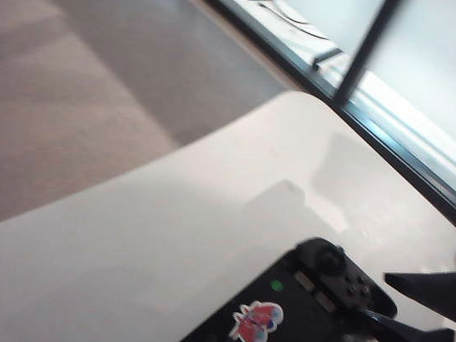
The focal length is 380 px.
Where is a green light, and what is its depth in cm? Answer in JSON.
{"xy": [277, 285], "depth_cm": 34.0}
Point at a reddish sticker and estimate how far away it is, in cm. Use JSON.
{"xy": [259, 319], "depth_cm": 31.8}
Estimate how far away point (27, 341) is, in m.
0.286
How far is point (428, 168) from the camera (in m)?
1.448
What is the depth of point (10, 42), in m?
1.403
